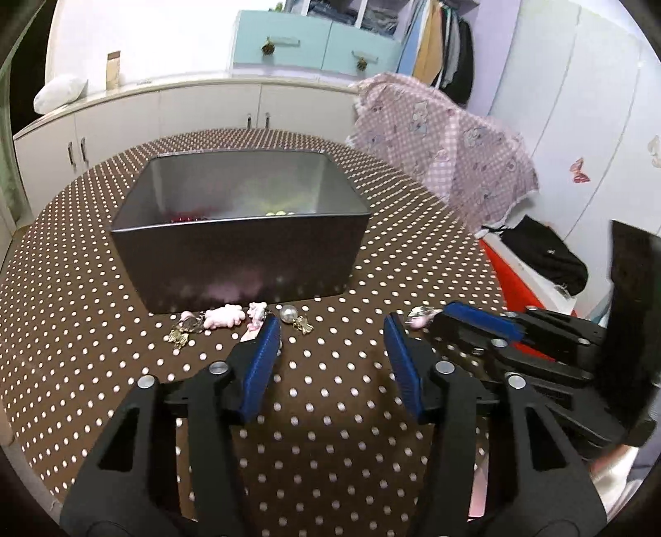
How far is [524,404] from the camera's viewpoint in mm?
49

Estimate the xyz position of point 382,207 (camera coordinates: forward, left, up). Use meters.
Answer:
(0.281, -0.057, 0.054)

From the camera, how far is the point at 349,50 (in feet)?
2.697

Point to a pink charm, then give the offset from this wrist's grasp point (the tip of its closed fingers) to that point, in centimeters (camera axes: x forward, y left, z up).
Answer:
(225, 316), offset (0.6, 6.2, -0.1)

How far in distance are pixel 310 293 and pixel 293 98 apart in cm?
91.1

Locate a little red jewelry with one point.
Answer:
(186, 217)

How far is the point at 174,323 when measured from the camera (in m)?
0.131

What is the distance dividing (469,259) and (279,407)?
0.231 m

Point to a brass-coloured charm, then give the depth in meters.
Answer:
[179, 337], 0.123 meters

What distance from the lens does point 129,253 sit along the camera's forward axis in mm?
97

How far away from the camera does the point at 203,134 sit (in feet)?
1.202

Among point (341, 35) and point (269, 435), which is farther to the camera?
point (341, 35)

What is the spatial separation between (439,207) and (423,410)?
29.5 centimetres

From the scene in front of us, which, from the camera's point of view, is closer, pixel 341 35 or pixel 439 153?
pixel 439 153

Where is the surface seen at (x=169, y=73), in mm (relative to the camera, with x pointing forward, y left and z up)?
(815, 797, 891)

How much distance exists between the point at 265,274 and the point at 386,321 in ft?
0.232

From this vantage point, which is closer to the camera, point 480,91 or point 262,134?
point 262,134

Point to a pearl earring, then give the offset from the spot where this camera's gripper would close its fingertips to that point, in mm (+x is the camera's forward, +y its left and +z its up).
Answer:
[286,313], offset (19, 27, 0)

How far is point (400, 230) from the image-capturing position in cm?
25.2

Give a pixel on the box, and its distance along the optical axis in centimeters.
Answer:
(231,264), 12.6 centimeters

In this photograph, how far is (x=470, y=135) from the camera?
2.246 ft

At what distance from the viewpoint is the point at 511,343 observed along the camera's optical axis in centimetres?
11.6
